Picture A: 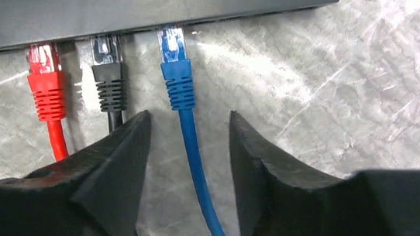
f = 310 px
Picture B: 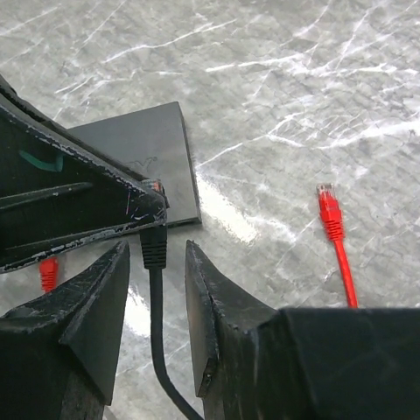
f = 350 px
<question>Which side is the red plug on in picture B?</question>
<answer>right</answer>
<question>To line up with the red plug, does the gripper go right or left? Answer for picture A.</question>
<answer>left</answer>
